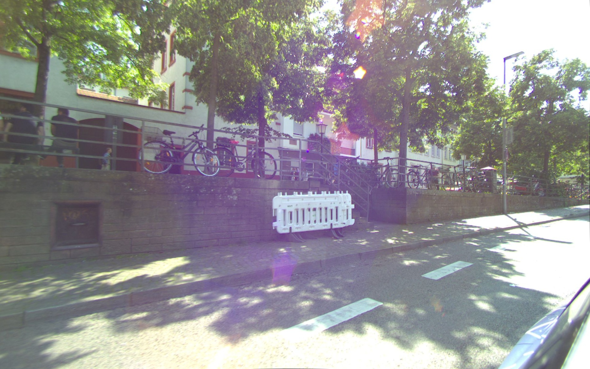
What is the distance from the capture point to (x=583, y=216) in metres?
14.1

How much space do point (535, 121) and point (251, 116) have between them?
696 inches

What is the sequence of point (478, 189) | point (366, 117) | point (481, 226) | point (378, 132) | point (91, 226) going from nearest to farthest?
point (91, 226)
point (481, 226)
point (478, 189)
point (366, 117)
point (378, 132)

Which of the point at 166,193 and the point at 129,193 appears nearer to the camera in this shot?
the point at 129,193

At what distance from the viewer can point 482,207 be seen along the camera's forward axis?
13.1m

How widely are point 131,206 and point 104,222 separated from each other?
49 centimetres

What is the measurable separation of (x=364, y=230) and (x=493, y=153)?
25.6 meters

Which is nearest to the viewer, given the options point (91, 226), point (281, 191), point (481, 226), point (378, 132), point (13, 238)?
point (13, 238)

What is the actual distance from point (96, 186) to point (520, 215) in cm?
1482

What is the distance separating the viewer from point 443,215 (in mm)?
11325

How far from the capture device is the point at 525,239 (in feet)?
26.0

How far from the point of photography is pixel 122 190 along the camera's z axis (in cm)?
549

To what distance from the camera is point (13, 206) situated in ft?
15.3

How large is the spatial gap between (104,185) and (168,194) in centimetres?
107

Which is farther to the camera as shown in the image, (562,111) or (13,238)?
(562,111)

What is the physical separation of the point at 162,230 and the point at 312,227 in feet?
10.9

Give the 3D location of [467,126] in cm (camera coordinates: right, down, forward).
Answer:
(1574, -464, 2714)

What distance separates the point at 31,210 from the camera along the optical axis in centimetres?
478

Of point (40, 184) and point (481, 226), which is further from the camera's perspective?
point (481, 226)

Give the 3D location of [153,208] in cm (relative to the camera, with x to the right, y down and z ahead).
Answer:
(-261, 49, 579)

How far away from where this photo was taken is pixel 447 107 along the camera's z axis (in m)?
14.2

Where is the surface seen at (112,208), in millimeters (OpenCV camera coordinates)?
(-3169, 472, 5404)

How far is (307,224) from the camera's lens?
7257mm
